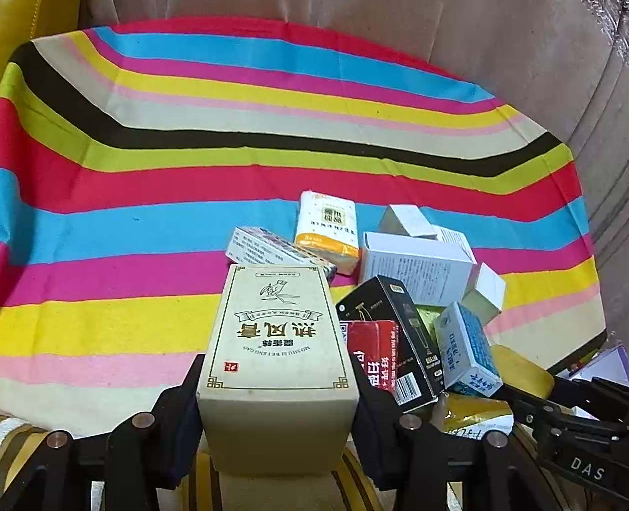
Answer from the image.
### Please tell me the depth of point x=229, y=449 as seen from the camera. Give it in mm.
90 millimeters

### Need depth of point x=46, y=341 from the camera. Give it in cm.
14.5 centimeters

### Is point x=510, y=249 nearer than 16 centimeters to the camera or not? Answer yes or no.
no

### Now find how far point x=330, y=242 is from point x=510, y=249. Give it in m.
0.295 meters

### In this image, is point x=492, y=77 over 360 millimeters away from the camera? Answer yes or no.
yes

